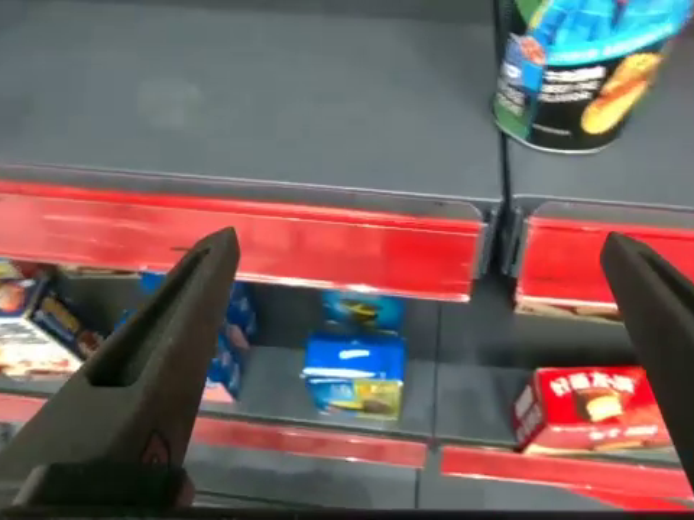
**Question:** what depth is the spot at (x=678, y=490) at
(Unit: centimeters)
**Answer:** About 47.4 cm.

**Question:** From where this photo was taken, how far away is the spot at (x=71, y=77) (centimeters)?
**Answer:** Depth: 26.4 cm.

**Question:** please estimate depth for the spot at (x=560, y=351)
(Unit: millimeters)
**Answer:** That's 547 mm.

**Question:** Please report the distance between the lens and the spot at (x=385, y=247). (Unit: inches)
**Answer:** About 8.0 in from the camera.

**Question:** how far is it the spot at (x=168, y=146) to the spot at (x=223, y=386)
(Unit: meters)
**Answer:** It comes to 0.353 m.

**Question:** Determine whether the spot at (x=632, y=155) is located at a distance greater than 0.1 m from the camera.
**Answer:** yes

